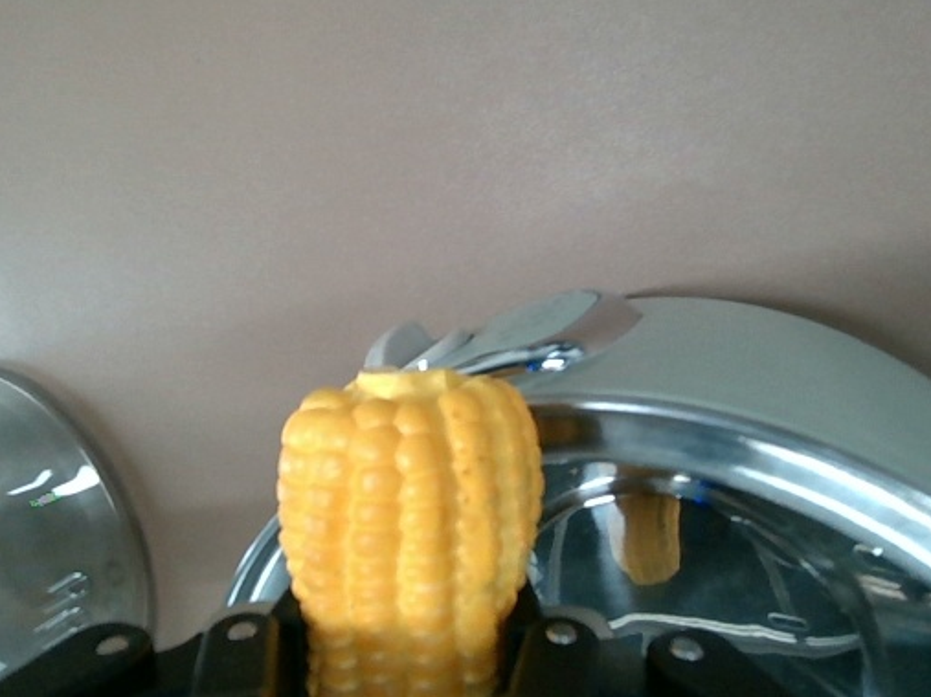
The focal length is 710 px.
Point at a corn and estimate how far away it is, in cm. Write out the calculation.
Pixel: (412, 479)
Edge pixels: (287, 563), (526, 563)
Apparent size = 526 − 287 = 239 px
True size ≈ 4.3 cm
Distance from the camera = focal length × true size ÷ apparent size = 710 × 4.3 ÷ 239 = 12.8 cm
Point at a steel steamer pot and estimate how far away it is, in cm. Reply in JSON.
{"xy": [867, 536], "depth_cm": 13.8}
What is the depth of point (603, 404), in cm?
15.1
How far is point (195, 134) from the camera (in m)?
0.339
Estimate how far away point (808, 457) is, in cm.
13.9
